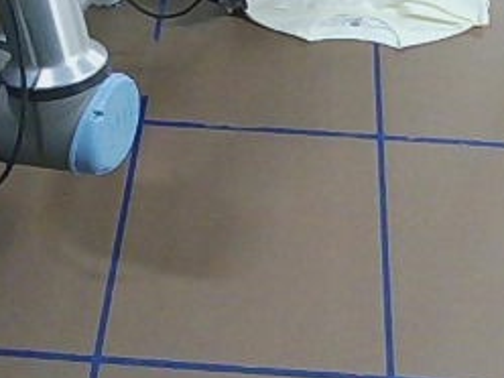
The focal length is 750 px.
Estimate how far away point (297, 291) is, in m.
1.078
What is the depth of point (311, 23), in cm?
137.1
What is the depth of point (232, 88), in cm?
128.7
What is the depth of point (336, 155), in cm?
121.6
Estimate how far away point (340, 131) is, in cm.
124.0
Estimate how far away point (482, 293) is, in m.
1.077
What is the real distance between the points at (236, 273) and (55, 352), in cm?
27.3
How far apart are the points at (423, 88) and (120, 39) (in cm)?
54.4
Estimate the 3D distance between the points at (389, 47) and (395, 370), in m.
0.591
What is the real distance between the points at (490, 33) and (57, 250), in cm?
85.0
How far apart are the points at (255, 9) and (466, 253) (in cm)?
58.9
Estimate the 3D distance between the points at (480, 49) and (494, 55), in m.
0.027
